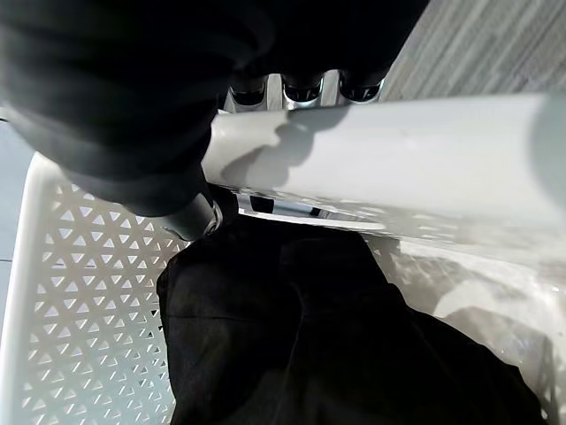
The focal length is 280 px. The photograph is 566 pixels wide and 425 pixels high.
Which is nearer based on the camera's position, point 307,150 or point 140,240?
point 307,150

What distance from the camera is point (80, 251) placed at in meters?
0.167

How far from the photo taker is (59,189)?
147 millimetres

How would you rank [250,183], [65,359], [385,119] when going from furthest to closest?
[65,359], [250,183], [385,119]

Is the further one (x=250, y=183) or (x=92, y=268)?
(x=92, y=268)

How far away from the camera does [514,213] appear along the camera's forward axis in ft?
0.198

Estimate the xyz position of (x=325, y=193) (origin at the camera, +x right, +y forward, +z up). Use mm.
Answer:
(18, 85, 10)

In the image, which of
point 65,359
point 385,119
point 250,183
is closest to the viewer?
point 385,119

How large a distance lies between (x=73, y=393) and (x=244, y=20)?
239 millimetres

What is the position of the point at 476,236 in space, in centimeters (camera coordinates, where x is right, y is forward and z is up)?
(7.5, 10.0, -0.4)

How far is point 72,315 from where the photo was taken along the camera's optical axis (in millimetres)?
175

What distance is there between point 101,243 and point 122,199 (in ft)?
0.445

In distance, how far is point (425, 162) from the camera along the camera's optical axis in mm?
65

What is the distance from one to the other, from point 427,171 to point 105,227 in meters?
0.177

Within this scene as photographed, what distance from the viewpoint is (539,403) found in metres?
0.140

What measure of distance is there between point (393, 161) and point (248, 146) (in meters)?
0.047

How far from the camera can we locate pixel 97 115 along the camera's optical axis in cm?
4.4

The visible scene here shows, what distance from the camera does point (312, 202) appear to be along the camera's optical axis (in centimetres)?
9.8

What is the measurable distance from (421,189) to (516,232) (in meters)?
0.031

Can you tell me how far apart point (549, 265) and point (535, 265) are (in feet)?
0.087

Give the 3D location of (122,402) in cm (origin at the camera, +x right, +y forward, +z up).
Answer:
(-11.3, 21.6, -13.8)

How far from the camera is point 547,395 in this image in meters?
0.142
